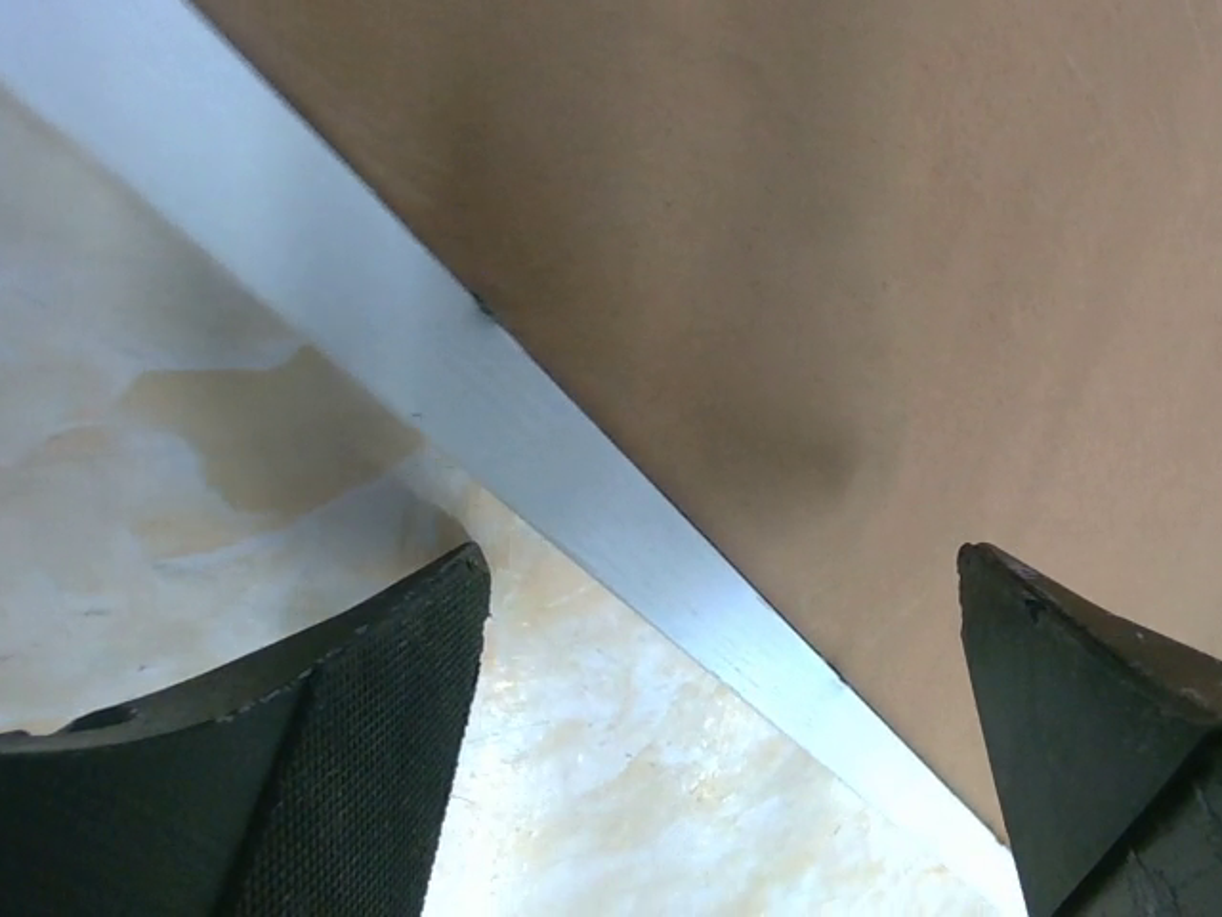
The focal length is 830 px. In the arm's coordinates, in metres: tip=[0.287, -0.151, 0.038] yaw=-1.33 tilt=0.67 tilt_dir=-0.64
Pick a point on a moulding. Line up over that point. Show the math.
Moulding: pixel (531, 459)
Where the gripper would land: (669, 515)
Gap right in the picture ≈ -0.026 m
Gap up in the picture ≈ 0.019 m
Picture right, in the arm's axes = (cos(yaw), sin(yaw)) = (cos(-1.33), sin(-1.33)) = (0.238, -0.971)
Picture up, in the arm's axes = (-sin(yaw), cos(yaw)) = (0.971, 0.238)
Move = gap right × picture right + gap up × picture up = -0.026 × (0.238, -0.971) + 0.019 × (0.971, 0.238) = (0.012, 0.030) m
Goal = tip + move = (0.287, -0.151) + (0.012, 0.030) = (0.299, -0.121) m
Distance to move = √(0.012² + 0.030²) = 0.032 m
Lined up already (within 0.02 m)? 0.032 ≥ 0.02, so no
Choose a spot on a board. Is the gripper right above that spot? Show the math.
Board: pixel (970, 247)
Where the gripper would land: (669, 515)
Gap right in the picture ≈ 0.067 m
Gap up in the picture ≈ 0.047 m
Picture right, in the arm's axes = (cos(yaw), sin(yaw)) = (cos(-1.33), sin(-1.33)) = (0.238, -0.971)
Picture up, in the arm's axes = (-sin(yaw), cos(yaw)) = (0.971, 0.238)
Move = gap right × picture right + gap up × picture up = 0.067 × (0.238, -0.971) + 0.047 × (0.971, 0.238) = (0.062, -0.054) m
Goal = tip + move = (0.287, -0.151) + (0.062, -0.054) = (0.349, -0.205) m
Distance to move = √(0.062² + (-0.054)²) = 0.082 m
Lined up (within 0.02 m)? 0.082 ≥ 0.02, so no
